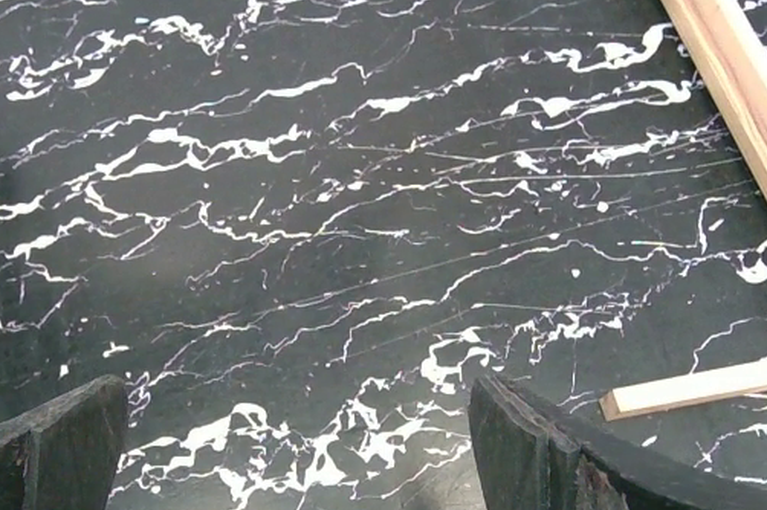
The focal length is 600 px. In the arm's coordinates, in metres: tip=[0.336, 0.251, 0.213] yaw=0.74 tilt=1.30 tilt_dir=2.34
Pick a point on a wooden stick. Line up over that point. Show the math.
Wooden stick: pixel (766, 121)
Where the gripper would land: (353, 491)
Gap right in the image ≈ 0.244 m
Gap up in the image ≈ 0.190 m
Image right, in the arm's axes = (cos(yaw), sin(yaw)) = (cos(0.74), sin(0.74)) = (0.738, 0.674)
Image up, in the arm's axes = (-sin(yaw), cos(yaw)) = (-0.674, 0.738)
Move = gap right × image right + gap up × image up = 0.244 × (0.738, 0.674) + 0.190 × (-0.674, 0.738) = (0.052, 0.305) m
New position = tip + move = (0.336, 0.251) + (0.052, 0.305) = (0.388, 0.556) m
Distance to move = √(0.052² + 0.305²) = 0.309 m
Lined up before the move (within 0.02 m)? 0.309 ≥ 0.02, so no
